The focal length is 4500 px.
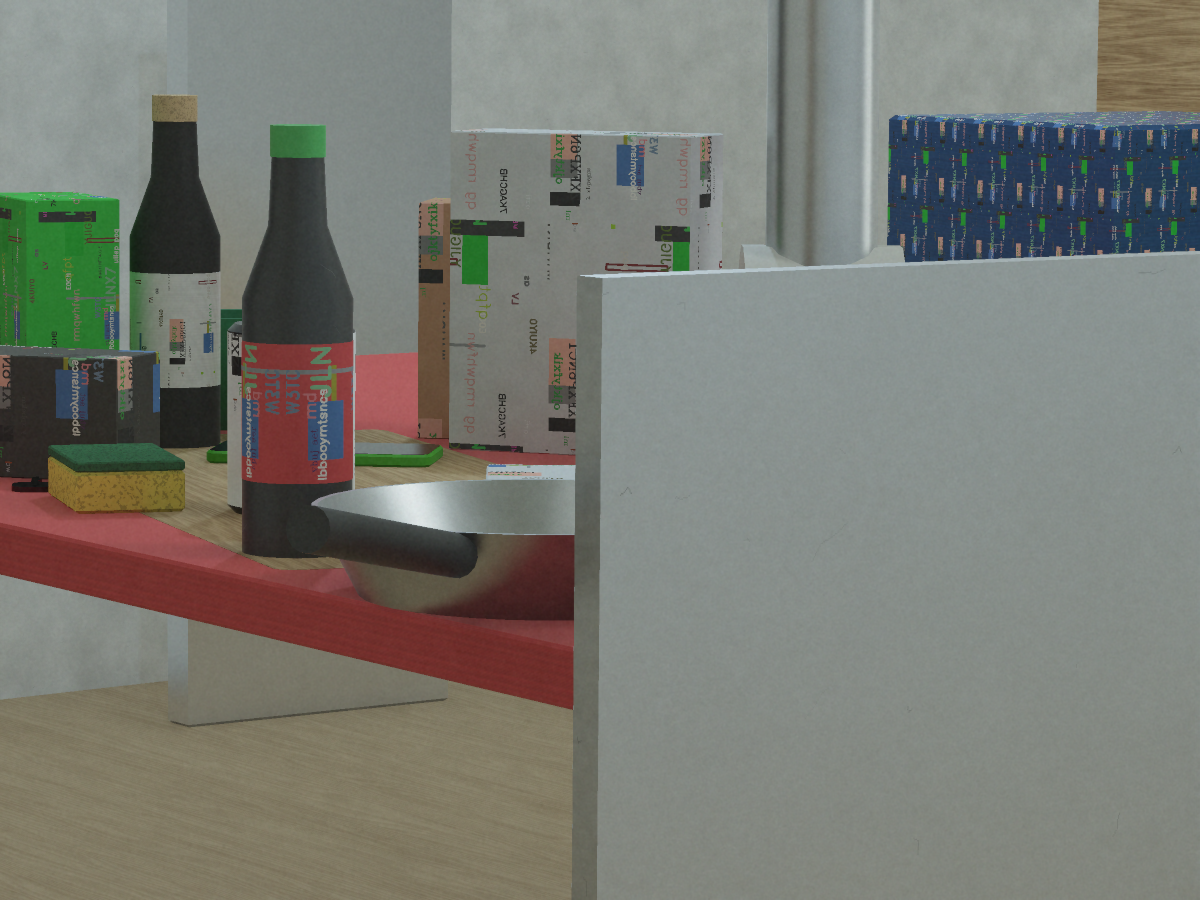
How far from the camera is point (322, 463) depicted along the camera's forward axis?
241.3cm

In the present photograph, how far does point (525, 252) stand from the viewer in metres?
2.94

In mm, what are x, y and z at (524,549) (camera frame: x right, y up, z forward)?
(-36, -48, 2169)

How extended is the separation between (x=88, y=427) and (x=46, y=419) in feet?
0.09

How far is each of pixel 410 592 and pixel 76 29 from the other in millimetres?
4076

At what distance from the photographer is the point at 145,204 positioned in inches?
116.56

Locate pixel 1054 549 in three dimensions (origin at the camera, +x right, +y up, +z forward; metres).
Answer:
(0.225, -0.049, 2.230)

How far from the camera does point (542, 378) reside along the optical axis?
294.1 centimetres

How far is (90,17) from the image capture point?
619.8 centimetres

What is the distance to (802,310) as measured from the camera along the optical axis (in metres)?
2.12

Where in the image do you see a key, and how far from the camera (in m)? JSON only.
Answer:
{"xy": [30, 486], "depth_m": 2.710}

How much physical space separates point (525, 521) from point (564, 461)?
1.700 ft

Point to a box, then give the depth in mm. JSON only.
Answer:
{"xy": [537, 250], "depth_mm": 2934}

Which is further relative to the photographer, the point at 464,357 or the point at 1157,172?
the point at 1157,172

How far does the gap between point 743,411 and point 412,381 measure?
4.495 ft

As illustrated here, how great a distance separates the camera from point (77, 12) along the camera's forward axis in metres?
6.18

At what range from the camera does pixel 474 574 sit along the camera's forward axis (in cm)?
218.3

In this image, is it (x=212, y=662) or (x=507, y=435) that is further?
(x=212, y=662)

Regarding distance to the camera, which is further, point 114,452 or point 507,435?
point 507,435
